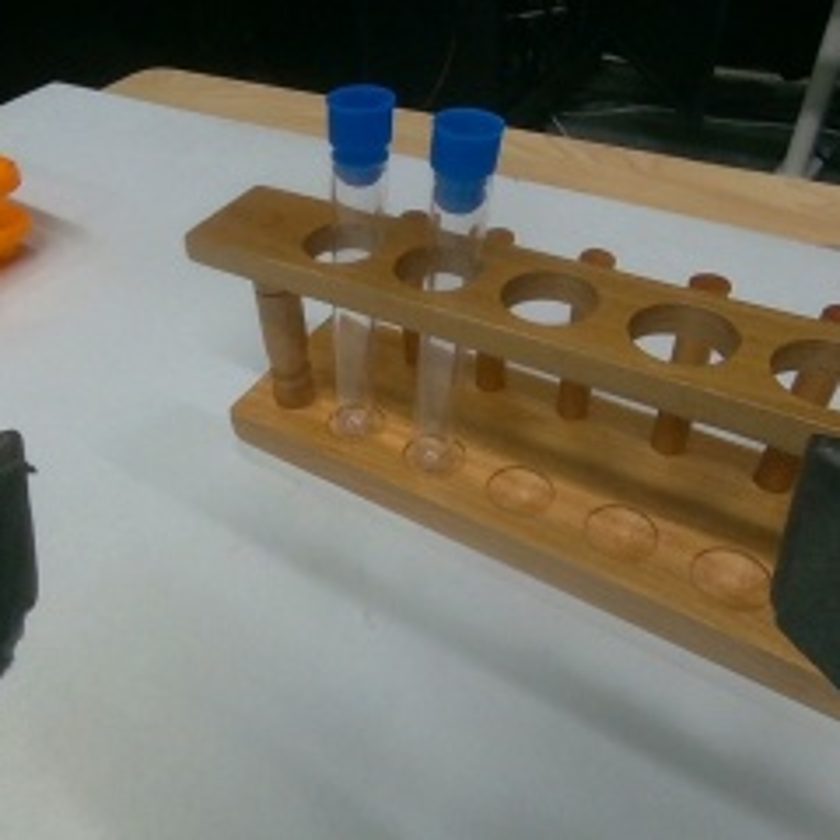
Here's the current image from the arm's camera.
please estimate depth for the blue cap located at (467, 127)
A rough figure will do.
Answer:
Roughly 7 in
is the blue cap located at (467, 127) thinner than 1 in across
(Y/N)
Answer:
Y
What's the overall length of the blue cap located at (467, 127)? A rough figure will do.
Answer:
Roughly 1 in
